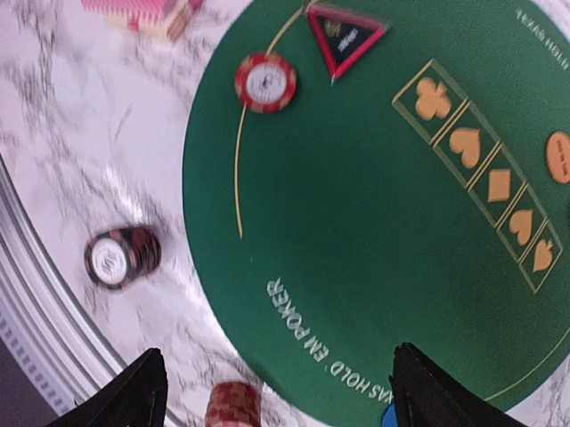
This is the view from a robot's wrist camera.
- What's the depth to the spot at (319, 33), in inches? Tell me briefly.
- The distance between the lens and the spot at (319, 33) is 7.8 in.
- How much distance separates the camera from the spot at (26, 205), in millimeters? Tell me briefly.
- The estimated depth of the spot at (26, 205) from the camera is 204 mm.
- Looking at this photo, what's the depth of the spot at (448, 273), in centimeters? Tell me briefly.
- In this image, the depth of the spot at (448, 273) is roughly 20.9 cm.
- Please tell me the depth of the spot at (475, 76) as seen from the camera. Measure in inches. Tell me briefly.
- Seen from the camera, the spot at (475, 76) lies at a depth of 8.1 in.
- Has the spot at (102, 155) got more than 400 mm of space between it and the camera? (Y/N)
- N
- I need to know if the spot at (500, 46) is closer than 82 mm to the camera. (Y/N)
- N
